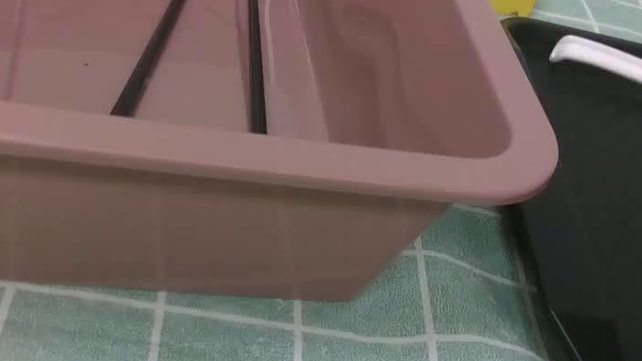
Camera-to-pixel (595,179) range?
a) 67.8 cm
b) 38.3 cm
=> b
distance camera pixel (573,233)
a) 31.2 cm
b) 18.9 cm
c) 6.9 cm
d) 11.4 cm
=> a
pixel (339,314) vs pixel (302,217), which is further away
a) pixel (302,217)
b) pixel (339,314)
=> b
Find the depth of pixel (270,264).
a) 14.9 cm
b) 5.0 cm
c) 8.6 cm
d) 25.7 cm
=> d
How far do you reckon pixel (302,217) is from pixel (595,179)?
a) 19.7 cm
b) 6.5 cm
c) 11.4 cm
=> a
Is pixel (465,5) nearer than 10 cm to the camera or not?
a) Yes
b) No
=> b
What's the distance between pixel (339,314) and pixel (465,5)?
a) 11.3 cm
b) 6.6 cm
=> a
